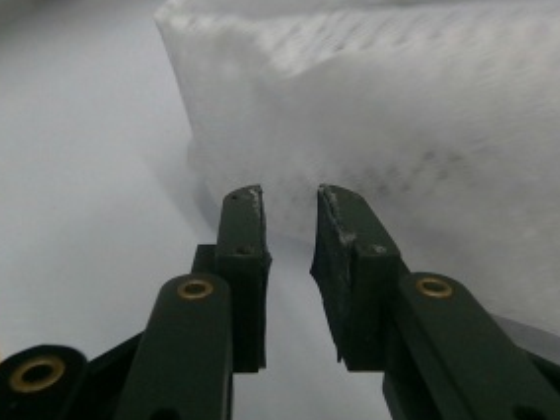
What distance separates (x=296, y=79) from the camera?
0.399ft

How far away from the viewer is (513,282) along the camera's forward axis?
11.3 cm

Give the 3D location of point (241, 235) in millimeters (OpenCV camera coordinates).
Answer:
(-8, 5, 83)

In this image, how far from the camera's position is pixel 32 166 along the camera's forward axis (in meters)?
0.218

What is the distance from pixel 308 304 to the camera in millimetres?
161

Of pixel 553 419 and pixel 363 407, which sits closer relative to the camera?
pixel 553 419

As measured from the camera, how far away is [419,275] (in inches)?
2.92

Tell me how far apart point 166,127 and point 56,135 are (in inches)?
2.51

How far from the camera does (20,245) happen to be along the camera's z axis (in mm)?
196

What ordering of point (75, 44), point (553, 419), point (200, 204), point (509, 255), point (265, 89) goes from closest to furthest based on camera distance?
point (553, 419) → point (509, 255) → point (265, 89) → point (200, 204) → point (75, 44)

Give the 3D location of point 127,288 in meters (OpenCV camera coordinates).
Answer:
(-0.064, 0.033, 0.176)

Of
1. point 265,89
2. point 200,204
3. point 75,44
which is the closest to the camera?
point 265,89

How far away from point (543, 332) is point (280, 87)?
0.107 meters

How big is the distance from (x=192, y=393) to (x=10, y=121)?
245 millimetres

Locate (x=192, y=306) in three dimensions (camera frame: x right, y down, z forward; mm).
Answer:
(-14, 15, 66)

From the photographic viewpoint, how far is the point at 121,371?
0.065 m

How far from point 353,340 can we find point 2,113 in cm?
25.0

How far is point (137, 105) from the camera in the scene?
22.4cm

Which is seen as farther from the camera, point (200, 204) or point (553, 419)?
point (200, 204)

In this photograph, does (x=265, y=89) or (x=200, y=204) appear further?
(x=200, y=204)

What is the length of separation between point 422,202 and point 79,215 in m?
0.156

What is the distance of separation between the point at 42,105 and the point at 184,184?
11.1cm

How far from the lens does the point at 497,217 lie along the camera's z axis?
10.4 centimetres
